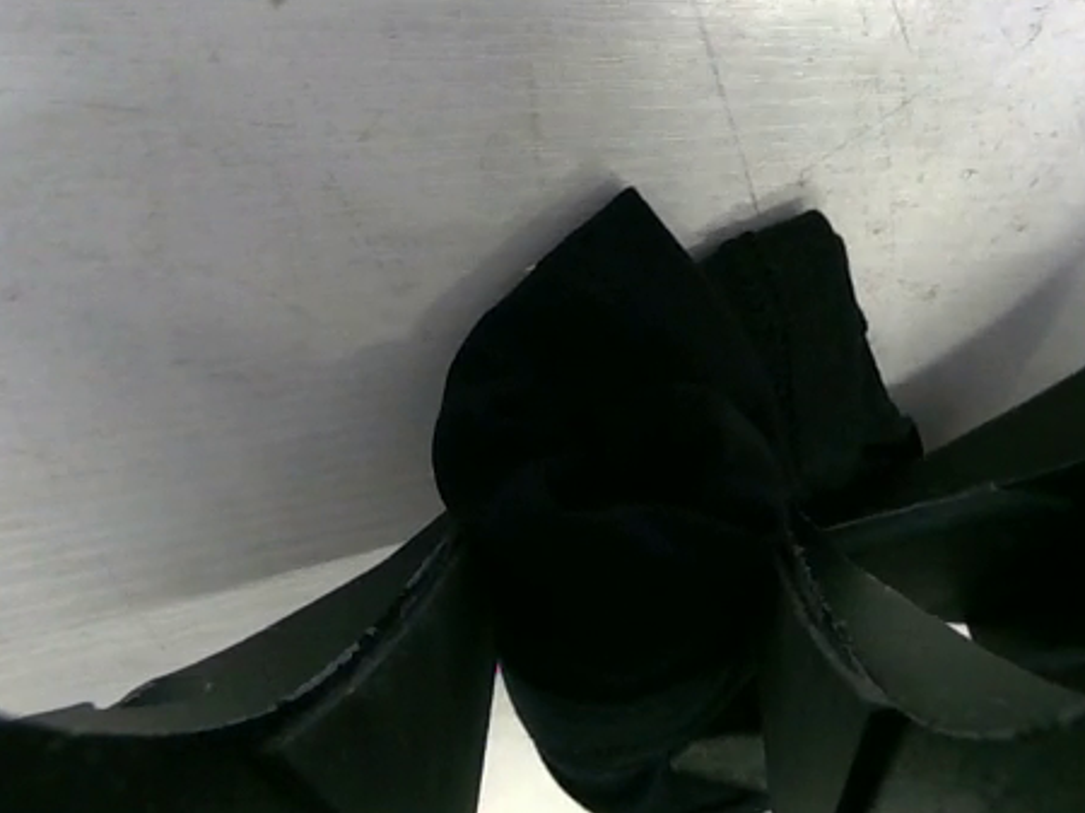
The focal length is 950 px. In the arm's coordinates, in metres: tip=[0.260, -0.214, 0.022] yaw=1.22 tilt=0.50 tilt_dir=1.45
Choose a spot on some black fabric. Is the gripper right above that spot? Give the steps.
Black fabric: pixel (620, 457)
Where the gripper would land: (631, 503)
Gap right in the image: about -0.005 m
Gap up in the image: about 0.022 m
Image right, in the arm's axes = (cos(yaw), sin(yaw)) = (cos(1.22), sin(1.22)) = (0.344, 0.939)
Image up, in the arm's axes = (-sin(yaw), cos(yaw)) = (-0.939, 0.344)
Move = gap right * image right + gap up * image up = -0.005 * (0.344, 0.939) + 0.022 * (-0.939, 0.344) = (-0.022, 0.003) m
Target = tip + move = (0.260, -0.214) + (-0.022, 0.003) = (0.238, -0.211) m
Length of the move = sqrt((-0.022)^2 + 0.003^2) = 0.022 m
Lined up (within 0.02 m)? 0.022 >= 0.02, so no
